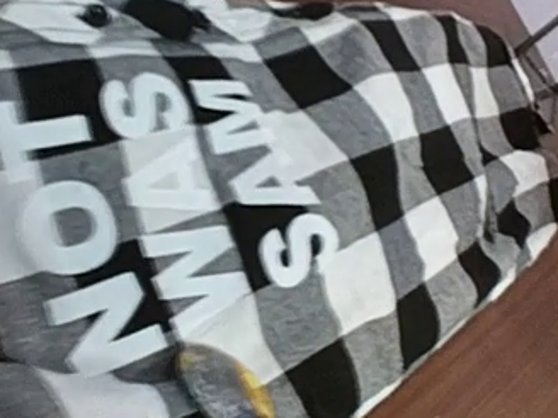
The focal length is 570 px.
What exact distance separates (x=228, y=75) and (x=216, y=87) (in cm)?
1.4

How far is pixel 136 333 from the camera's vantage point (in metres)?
0.199

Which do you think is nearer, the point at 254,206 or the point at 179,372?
the point at 179,372

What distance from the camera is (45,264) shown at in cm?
18.6

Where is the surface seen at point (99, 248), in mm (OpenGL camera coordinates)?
(-64, -15, -199)

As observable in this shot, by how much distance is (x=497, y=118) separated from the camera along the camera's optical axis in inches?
17.14

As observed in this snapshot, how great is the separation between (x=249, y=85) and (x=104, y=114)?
0.273 ft

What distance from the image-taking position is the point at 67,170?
7.68 inches

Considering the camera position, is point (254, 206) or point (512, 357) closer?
point (254, 206)

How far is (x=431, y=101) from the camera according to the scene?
0.347m

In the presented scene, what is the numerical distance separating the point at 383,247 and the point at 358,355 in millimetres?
53

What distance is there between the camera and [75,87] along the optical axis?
202 millimetres

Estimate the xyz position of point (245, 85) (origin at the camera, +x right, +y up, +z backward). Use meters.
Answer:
(-0.016, 0.058, -0.267)

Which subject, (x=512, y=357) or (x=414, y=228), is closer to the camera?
(x=414, y=228)

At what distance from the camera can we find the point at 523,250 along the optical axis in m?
0.389

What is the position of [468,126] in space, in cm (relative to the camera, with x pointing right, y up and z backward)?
(12.8, 5.4, -36.8)

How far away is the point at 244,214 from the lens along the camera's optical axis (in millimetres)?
235

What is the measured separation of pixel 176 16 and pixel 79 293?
13.7cm

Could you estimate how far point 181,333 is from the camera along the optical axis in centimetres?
21.1

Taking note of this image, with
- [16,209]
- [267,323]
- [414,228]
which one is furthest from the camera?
[414,228]

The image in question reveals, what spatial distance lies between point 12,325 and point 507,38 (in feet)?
1.839

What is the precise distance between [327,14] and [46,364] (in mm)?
253

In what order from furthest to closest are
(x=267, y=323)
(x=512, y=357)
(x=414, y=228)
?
(x=512, y=357) → (x=414, y=228) → (x=267, y=323)
